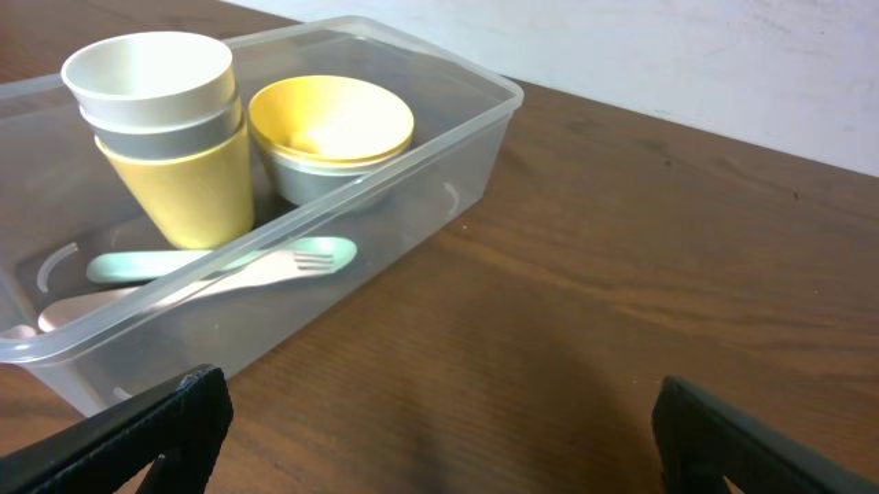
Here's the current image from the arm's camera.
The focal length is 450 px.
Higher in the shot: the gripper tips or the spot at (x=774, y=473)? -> the gripper tips
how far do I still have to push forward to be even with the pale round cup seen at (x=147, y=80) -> 17.0 cm
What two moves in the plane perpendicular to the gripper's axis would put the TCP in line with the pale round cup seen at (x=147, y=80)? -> left 15.0 cm; up 5.4 cm
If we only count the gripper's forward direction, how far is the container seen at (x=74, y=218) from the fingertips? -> 19.3 cm
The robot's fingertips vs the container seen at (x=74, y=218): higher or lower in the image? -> lower
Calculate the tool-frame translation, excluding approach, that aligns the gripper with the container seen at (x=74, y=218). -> left 23.5 cm; down 3.2 cm
